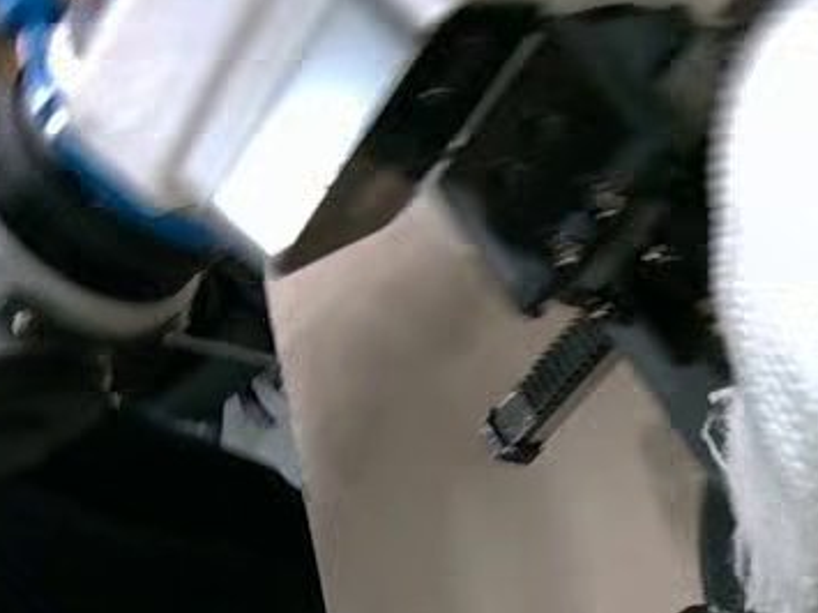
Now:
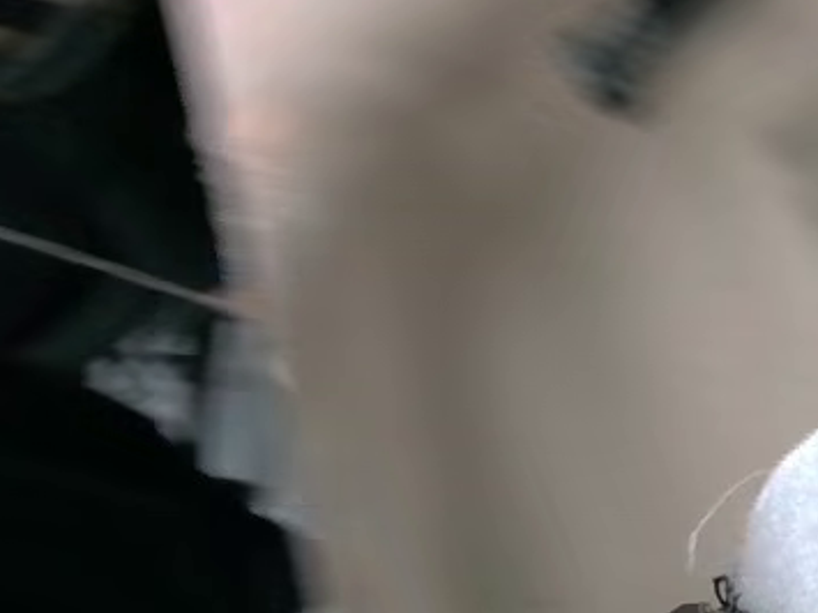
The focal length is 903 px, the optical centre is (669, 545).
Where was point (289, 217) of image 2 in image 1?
[333, 432]
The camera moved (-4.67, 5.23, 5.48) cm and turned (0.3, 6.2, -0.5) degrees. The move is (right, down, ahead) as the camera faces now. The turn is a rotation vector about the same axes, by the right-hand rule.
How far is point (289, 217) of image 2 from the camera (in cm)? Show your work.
Match in image 1: (333, 432)
Lens distortion: small
Without the rotation = (333, 432) rotated by (-0.3, -6.2, 0.5) degrees = (218, 428)
Parallax in y = 428 - 217 = 211 px
Pixels from centre = 428 - 545 = -117 px
Depth = (focal length * move down - pixels from centre * move ahead) / parallax = (903 * 5.23 - (-117) * 5.48) / 211 = (4722.69 - (-641.16)) / 211 = 5363.85 / 211 = 25.4 cm
